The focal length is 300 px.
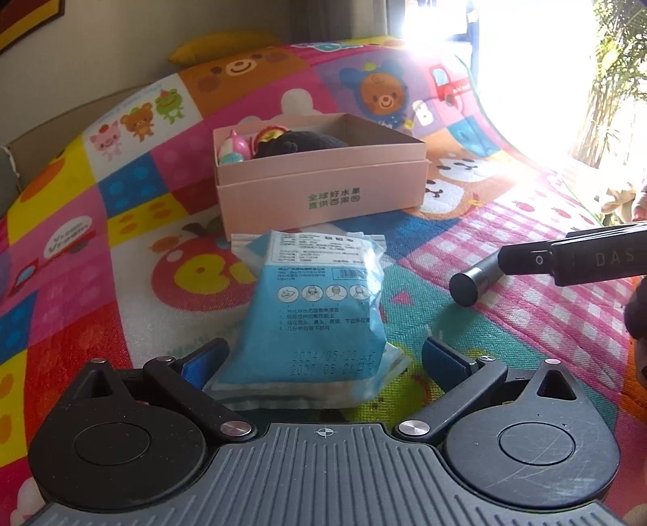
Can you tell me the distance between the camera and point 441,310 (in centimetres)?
18.0

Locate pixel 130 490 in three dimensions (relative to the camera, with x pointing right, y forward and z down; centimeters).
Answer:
(-3.5, 3.5, 4.0)

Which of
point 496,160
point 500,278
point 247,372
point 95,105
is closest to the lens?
point 247,372

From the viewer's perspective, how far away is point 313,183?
242 mm

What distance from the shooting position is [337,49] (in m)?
0.440

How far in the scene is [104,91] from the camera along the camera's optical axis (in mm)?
821

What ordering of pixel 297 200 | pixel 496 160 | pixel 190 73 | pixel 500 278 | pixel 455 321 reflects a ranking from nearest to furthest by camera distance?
pixel 455 321
pixel 500 278
pixel 297 200
pixel 190 73
pixel 496 160

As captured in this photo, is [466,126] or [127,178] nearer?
[127,178]

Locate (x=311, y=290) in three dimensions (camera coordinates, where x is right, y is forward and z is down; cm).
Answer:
(-0.5, 12.4, 0.9)

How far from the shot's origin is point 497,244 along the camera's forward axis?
0.780 feet

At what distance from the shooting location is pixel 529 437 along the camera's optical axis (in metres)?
0.048

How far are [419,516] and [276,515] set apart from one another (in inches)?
0.92

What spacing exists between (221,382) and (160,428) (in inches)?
1.90

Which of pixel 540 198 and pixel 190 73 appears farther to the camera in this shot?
pixel 190 73

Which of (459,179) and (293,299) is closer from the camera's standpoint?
(293,299)

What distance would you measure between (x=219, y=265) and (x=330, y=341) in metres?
0.142

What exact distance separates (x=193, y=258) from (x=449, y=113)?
53.0 cm

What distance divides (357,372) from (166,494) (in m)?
0.084

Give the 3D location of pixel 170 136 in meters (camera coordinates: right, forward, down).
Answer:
(-0.230, 0.383, -0.197)

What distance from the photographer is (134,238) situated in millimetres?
265

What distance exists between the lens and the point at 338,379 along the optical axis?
10.8cm

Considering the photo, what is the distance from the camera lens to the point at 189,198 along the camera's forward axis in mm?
336

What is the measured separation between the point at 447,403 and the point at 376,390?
0.162 feet
